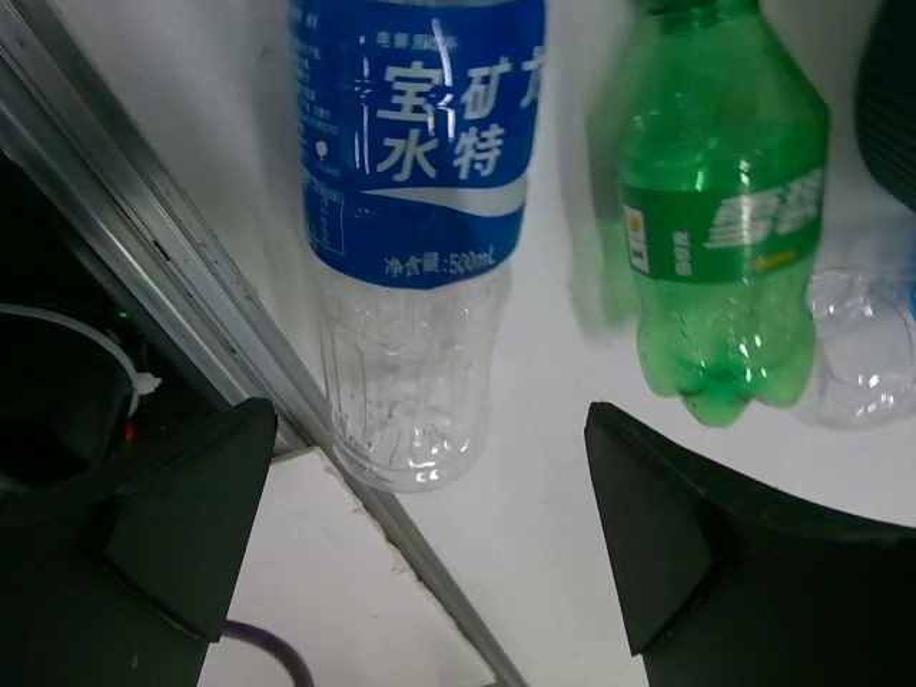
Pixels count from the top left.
<question>Which way do you tap the green bottle at column 720, row 143, right or left in this view, to open the gap between it and the blue-labelled bottle at column 421, row 89?</question>
<answer>right</answer>
<question>If a cover slid in from the right edge of the image, would the blue-labelled bottle at column 421, row 89 be hidden after or before the green bottle at column 720, row 143?</question>
<answer>after</answer>
